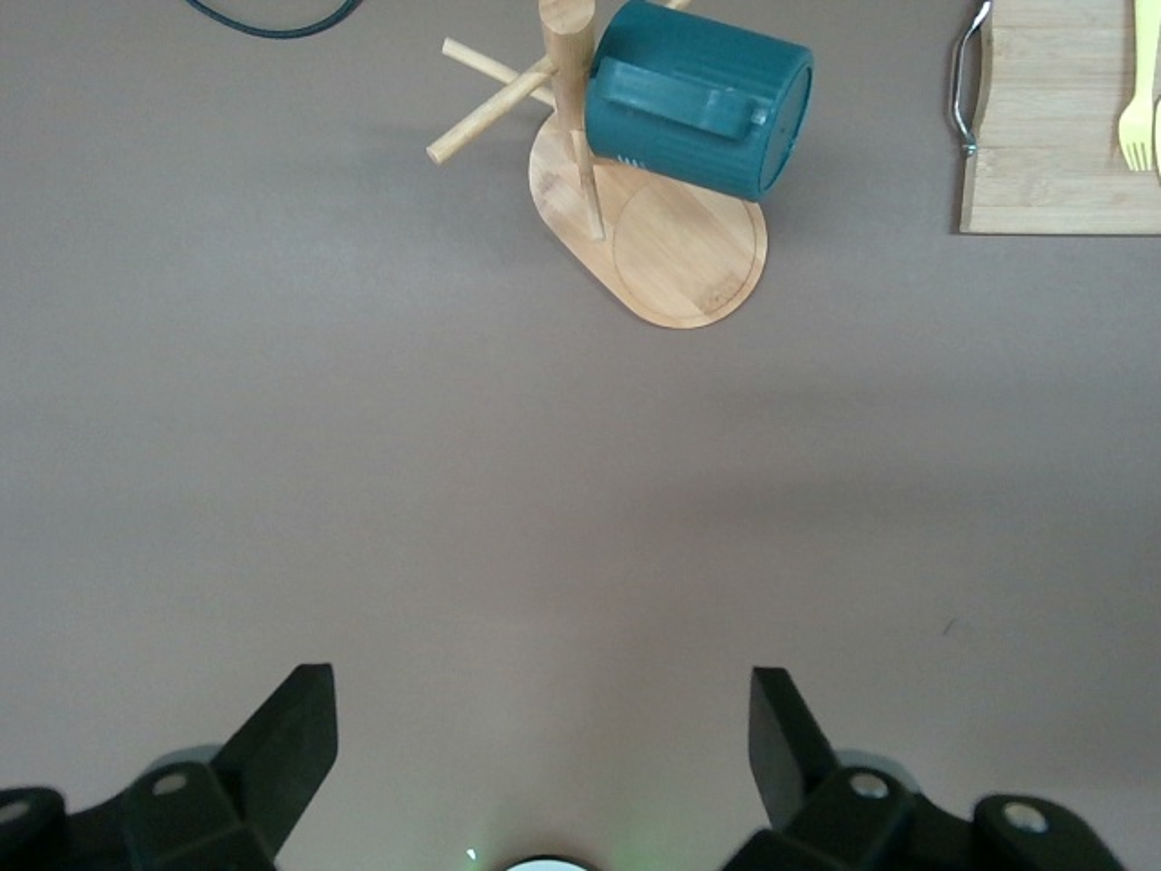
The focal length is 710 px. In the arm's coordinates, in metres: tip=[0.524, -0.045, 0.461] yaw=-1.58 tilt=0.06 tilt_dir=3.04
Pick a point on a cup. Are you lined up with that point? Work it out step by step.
Cup: at (699, 102)
Where the gripper would land: (578, 434)
Offset right in the image ~ 0.065 m
Offset up in the image ~ 0.196 m
Image right, in the arm's axes = (cos(yaw), sin(yaw)) = (cos(-1.58), sin(-1.58)) = (-0.009, -1.000)
Image up, in the arm's axes = (-sin(yaw), cos(yaw)) = (1.000, -0.009)
Move = offset right * image right + offset up * image up = 0.065 * (-0.009, -1.000) + 0.196 * (1.000, -0.009) = (0.195, -0.067) m
Target = tip + move = (0.524, -0.045) + (0.195, -0.067) = (0.719, -0.112) m
Distance to move = sqrt(0.195**2 + (-0.067)**2) = 0.206 m
Lined up (within 0.02 m)? 0.206 >= 0.02, so no
